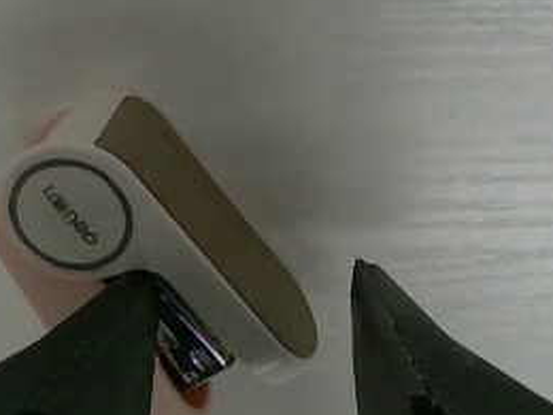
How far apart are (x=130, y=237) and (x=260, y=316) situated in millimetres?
27

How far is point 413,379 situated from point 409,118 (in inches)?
3.06

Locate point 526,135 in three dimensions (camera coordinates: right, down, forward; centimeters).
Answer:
(4.8, -1.4, 16.2)

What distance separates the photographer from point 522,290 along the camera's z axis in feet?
0.58

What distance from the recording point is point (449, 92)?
158mm

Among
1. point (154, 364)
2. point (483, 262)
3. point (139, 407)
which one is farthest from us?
point (483, 262)

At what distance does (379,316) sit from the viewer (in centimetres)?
11.5

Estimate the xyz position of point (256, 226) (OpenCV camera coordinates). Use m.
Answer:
(-0.004, 0.004, 0.170)

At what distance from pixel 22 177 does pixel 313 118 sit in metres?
0.06

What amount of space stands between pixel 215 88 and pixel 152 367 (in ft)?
0.18

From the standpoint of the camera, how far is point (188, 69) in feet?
0.52

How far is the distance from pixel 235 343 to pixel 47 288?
34 mm

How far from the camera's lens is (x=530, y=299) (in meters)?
0.18

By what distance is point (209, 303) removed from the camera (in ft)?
0.47

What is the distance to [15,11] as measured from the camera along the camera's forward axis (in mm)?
153

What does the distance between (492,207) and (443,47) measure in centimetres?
3.5

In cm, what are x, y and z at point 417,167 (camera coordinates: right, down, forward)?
(2.8, -0.8, 16.5)

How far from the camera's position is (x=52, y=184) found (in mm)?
133

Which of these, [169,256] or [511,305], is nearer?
[169,256]

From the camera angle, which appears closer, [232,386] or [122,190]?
[122,190]

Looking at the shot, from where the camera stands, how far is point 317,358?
0.18 meters

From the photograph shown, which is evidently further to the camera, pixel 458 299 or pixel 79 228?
pixel 458 299

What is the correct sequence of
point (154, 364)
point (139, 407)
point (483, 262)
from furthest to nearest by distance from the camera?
point (483, 262)
point (154, 364)
point (139, 407)
